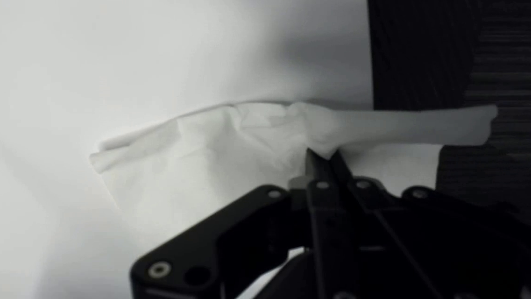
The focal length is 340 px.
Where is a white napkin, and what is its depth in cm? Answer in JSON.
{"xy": [226, 150], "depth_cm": 17.4}
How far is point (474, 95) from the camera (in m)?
1.000
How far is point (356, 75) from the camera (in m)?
0.162
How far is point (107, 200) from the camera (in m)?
0.188
